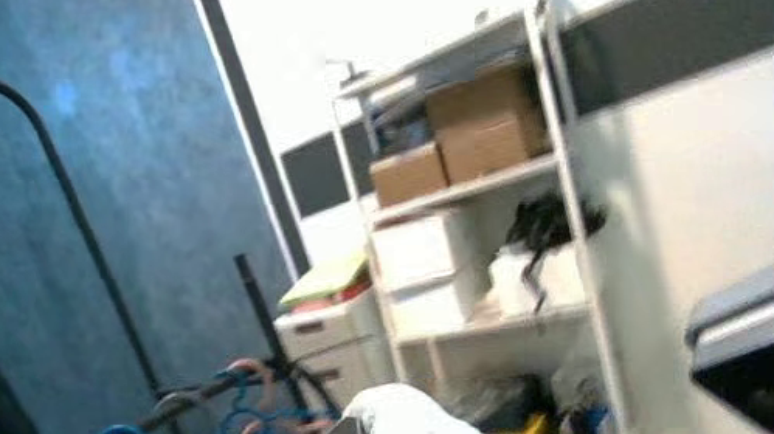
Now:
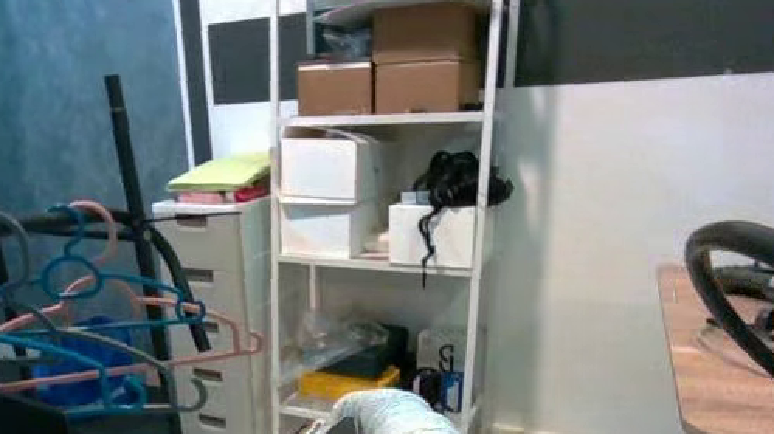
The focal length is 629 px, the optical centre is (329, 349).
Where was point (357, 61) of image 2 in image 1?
[422, 145]
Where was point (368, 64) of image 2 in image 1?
[432, 145]
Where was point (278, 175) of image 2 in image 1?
[376, 267]
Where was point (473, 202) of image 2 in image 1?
[570, 238]
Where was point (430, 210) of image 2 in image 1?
[530, 257]
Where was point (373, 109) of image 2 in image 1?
[447, 182]
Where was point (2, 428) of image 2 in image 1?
out of view
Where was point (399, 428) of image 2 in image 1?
on the gripper
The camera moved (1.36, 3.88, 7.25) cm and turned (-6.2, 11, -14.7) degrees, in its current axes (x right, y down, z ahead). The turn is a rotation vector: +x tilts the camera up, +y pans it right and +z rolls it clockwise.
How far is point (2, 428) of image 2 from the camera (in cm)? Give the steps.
In image 1: out of view, so can't triangulate
Depth by eye ≈ 48.9 cm
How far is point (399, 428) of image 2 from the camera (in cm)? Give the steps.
In image 1: it moves with the camera, so can't triangulate
Depth by eye ≈ 9.3 cm
